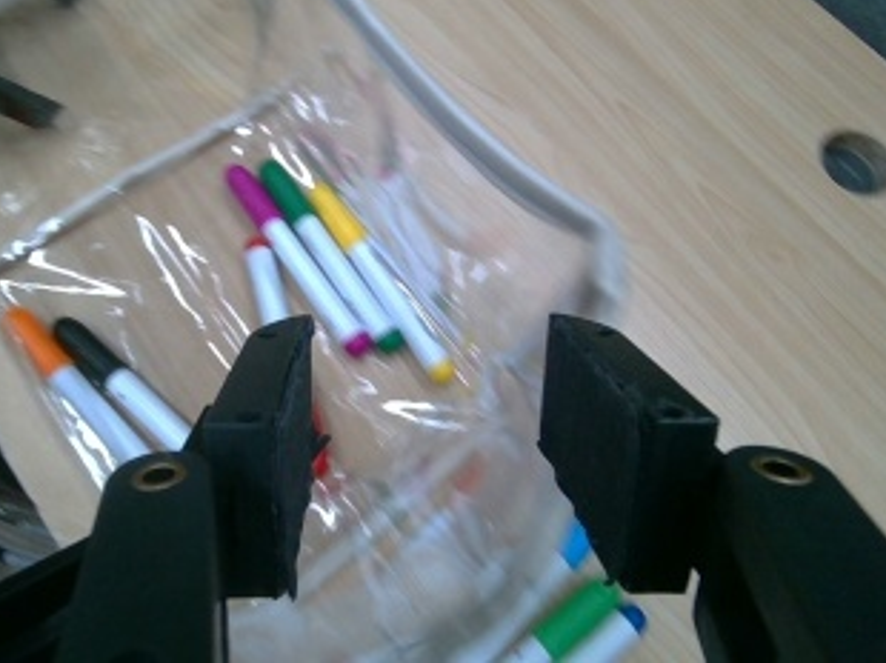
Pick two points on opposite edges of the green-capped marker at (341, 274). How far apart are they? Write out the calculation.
True size ~ 13.3 cm
Opposite edges: (265, 162), (394, 351)
Size in pixels = sqrt((394 - 265)**2 + (351 - 162)**2) = 229 px
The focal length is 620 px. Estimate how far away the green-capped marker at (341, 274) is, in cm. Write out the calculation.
Depth = focal length * true size / size in pixels = 620 * 13.3 / 229 = 36.0 cm
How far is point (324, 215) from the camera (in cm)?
34.8
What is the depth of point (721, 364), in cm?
34.7
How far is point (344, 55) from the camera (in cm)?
40.5
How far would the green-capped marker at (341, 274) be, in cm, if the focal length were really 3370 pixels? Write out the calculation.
Depth = focal length * true size / size in pixels = 3370 * 13.3 / 229 = 195.7 cm
